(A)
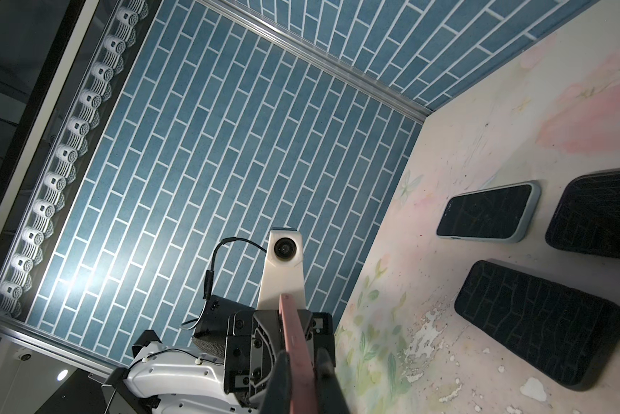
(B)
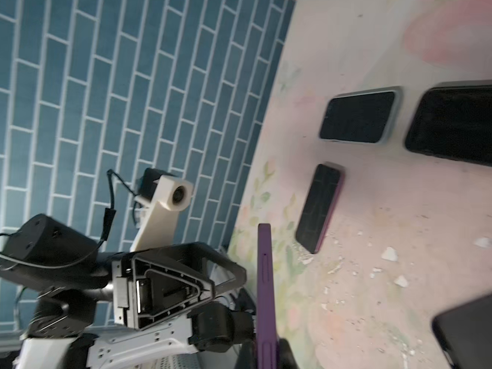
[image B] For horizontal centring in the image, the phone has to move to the left.
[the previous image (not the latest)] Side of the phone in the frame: right.
